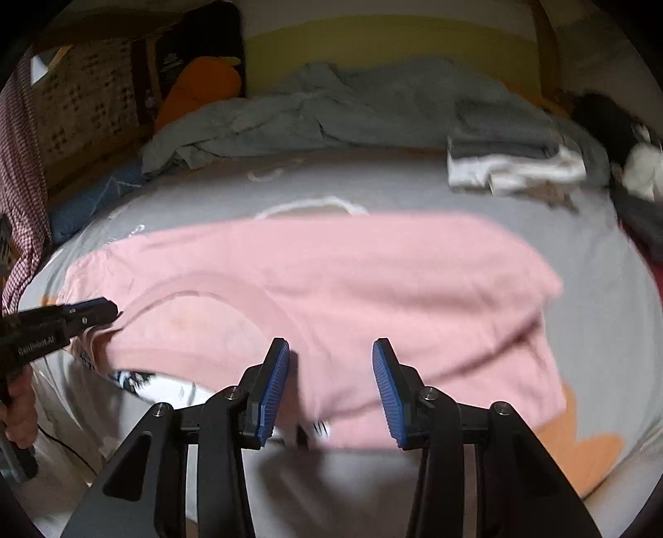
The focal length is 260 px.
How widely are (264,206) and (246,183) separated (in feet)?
0.476

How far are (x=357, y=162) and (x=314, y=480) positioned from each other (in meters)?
0.462

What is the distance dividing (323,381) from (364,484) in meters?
0.057

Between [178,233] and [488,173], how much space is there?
0.374 m

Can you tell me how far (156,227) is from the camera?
315 millimetres

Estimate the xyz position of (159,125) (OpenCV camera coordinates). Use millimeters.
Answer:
(-769, -688, 787)

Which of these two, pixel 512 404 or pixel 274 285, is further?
pixel 274 285

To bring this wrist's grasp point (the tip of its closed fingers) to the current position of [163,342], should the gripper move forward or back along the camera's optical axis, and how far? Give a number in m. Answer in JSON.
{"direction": "forward", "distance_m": 0.021}

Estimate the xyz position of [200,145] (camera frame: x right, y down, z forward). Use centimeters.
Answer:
(-41.1, -42.0, 64.5)

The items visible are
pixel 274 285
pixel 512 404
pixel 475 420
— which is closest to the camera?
pixel 475 420

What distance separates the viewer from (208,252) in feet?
0.666

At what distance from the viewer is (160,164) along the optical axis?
0.639 metres

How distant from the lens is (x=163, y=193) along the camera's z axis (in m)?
0.477

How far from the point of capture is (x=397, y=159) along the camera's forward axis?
1.407ft

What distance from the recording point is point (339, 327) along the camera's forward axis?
0.142 metres

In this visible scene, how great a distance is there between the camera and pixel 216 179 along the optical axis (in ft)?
1.553

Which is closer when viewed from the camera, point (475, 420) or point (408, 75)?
point (475, 420)

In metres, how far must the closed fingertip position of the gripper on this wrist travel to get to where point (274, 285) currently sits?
0.066

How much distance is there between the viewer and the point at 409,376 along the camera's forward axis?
0.288 feet

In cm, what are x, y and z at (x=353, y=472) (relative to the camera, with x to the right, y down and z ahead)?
(1.0, 8.9, 9.2)

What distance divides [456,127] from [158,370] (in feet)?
1.449

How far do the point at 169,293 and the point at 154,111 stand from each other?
4.664 feet

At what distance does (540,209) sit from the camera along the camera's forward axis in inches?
9.29

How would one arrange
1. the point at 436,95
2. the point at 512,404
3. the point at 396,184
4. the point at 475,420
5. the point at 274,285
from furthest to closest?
1. the point at 436,95
2. the point at 396,184
3. the point at 274,285
4. the point at 512,404
5. the point at 475,420

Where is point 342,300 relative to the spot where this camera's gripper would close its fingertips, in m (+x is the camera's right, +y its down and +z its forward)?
(0.006, -0.024, 0.023)

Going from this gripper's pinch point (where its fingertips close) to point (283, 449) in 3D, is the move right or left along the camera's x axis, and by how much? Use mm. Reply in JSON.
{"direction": "left", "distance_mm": 25}

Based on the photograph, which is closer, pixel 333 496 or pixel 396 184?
pixel 333 496
